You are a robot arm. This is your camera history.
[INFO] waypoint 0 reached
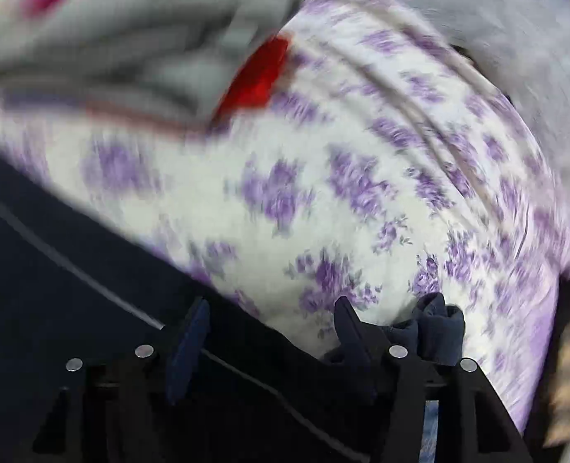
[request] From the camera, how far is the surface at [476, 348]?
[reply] 23 cm
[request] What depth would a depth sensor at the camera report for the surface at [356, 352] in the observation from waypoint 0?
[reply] 8 cm
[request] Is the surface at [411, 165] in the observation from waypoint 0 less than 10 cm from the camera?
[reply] nope
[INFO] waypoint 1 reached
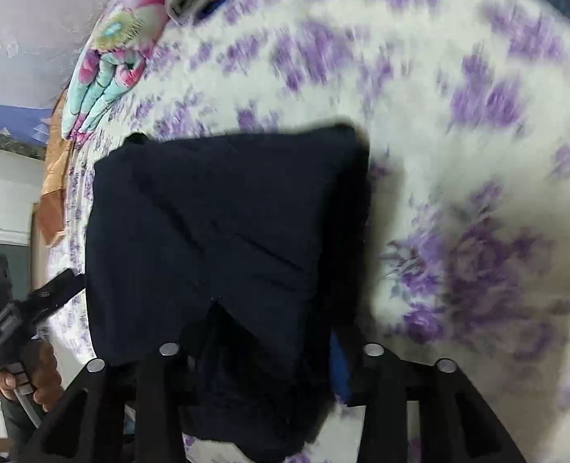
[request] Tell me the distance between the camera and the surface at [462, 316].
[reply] 9 cm
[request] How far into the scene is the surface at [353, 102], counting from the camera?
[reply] 12 cm
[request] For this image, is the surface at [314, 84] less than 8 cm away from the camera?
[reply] nope
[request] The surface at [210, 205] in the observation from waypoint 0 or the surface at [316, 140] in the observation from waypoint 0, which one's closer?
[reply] the surface at [210, 205] in the observation from waypoint 0
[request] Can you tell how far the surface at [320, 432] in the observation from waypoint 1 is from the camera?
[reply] 12 cm
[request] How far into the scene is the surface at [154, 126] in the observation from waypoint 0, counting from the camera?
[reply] 16 cm
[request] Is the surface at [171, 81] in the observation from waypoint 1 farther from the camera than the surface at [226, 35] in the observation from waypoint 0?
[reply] yep
